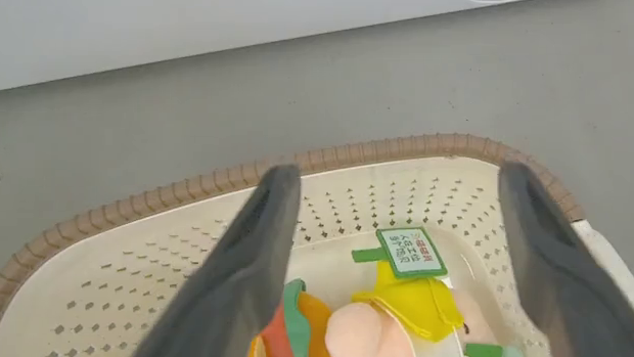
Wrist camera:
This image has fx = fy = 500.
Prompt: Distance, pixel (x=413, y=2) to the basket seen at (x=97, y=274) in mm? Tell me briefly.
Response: Pixel (x=413, y=2) and the basket seen at (x=97, y=274) are 276mm apart.

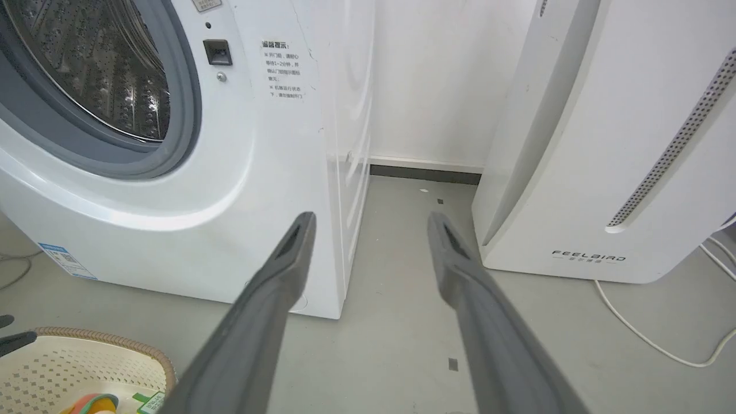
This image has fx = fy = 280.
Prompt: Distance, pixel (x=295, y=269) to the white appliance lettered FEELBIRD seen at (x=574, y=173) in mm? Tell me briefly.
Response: Pixel (x=295, y=269) and the white appliance lettered FEELBIRD seen at (x=574, y=173) are 492mm apart.

